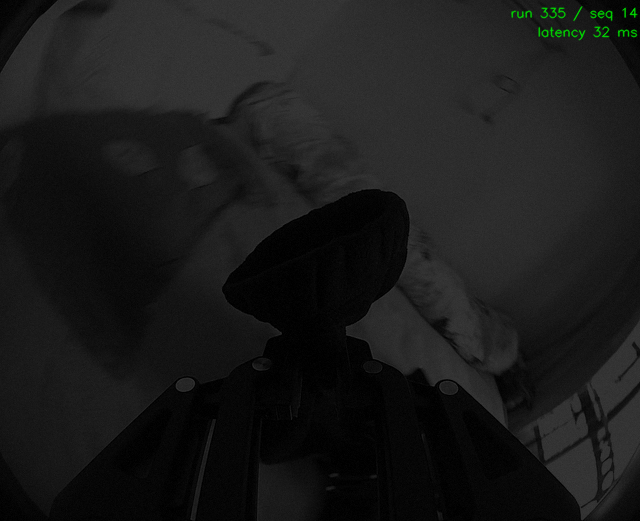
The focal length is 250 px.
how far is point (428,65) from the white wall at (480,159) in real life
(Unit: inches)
About 22.0 inches
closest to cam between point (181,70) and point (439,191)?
Point (181,70)
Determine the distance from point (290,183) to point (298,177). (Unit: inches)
About 1.9 inches
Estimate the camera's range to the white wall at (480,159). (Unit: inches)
About 39.3 inches
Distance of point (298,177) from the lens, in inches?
About 34.1 inches
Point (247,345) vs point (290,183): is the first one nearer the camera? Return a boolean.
True
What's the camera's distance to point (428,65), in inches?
About 33.8 inches
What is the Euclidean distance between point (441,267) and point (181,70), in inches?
About 48.6 inches
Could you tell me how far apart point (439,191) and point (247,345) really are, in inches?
About 47.3 inches
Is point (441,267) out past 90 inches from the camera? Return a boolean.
False
